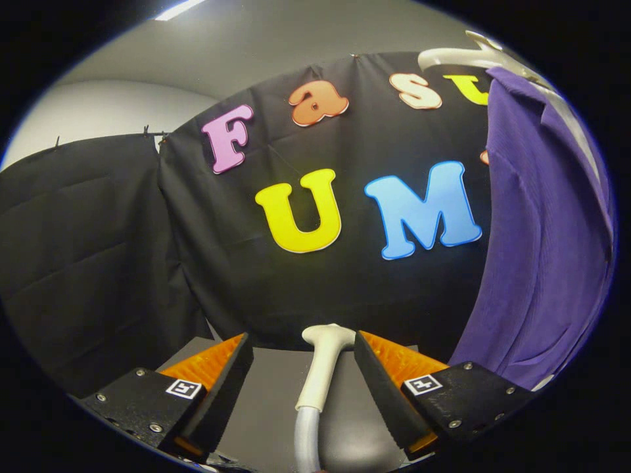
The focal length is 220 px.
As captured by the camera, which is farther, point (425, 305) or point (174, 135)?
point (174, 135)

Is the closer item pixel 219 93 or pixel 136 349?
pixel 136 349

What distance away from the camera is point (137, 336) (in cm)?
56.0

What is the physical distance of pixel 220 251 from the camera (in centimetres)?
84.7

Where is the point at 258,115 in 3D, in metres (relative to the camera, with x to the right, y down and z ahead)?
(-0.220, -0.572, 0.731)

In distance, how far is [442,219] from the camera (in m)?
0.60

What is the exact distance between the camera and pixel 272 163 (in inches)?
30.63

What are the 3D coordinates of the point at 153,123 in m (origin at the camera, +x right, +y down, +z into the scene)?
(-1.197, -1.016, 1.057)

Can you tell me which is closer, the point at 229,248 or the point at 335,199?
the point at 335,199

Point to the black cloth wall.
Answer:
(89, 249)

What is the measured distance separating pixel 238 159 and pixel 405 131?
641 mm

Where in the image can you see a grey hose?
(306, 433)

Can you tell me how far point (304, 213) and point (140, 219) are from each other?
0.72 metres

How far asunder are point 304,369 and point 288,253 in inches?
22.13

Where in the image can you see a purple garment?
(537,230)

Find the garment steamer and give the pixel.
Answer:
(327, 341)

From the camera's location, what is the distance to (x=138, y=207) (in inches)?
27.70

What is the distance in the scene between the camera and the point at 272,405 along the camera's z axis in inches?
8.70

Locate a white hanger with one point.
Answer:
(465, 60)

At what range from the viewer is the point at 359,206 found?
71.7 centimetres

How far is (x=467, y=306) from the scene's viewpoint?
0.61 meters

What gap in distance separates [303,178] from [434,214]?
0.47 m
